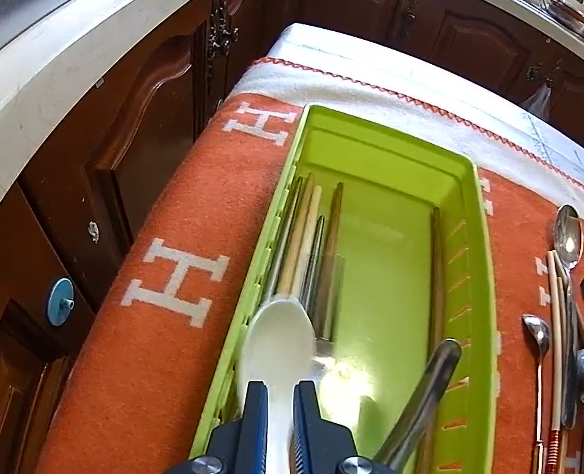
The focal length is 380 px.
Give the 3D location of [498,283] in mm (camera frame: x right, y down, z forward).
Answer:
(143, 27, 232)

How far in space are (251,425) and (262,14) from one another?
89.9 cm

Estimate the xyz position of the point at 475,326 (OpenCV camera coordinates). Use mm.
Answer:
(91, 40, 166)

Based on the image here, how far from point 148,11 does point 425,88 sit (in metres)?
0.29

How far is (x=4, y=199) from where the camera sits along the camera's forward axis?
15.8cm

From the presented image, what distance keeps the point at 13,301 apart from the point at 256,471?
19.5 cm

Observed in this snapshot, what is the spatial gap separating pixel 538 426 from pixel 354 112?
0.28 meters

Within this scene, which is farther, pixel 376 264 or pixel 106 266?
pixel 106 266

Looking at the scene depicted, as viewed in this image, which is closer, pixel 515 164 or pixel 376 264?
pixel 376 264

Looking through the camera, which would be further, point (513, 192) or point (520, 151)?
point (520, 151)

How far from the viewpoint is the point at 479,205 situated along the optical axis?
0.670 feet

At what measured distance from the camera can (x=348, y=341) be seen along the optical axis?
185mm

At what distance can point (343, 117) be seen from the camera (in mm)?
233

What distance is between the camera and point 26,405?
0.20m

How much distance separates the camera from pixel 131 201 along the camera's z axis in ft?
1.16

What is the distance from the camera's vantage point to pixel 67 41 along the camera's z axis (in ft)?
0.52

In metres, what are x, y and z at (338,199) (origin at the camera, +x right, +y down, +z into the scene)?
(0.029, -0.024, 0.238)

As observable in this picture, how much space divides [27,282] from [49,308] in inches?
1.33

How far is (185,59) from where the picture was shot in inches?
16.17

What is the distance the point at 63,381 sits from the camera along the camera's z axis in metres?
0.24

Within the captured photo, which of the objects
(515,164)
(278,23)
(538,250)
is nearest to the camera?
(538,250)

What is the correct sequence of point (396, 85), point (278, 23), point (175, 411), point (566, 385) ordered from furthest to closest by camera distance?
point (278, 23) > point (396, 85) > point (566, 385) > point (175, 411)

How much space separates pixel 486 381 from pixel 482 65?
0.93 meters
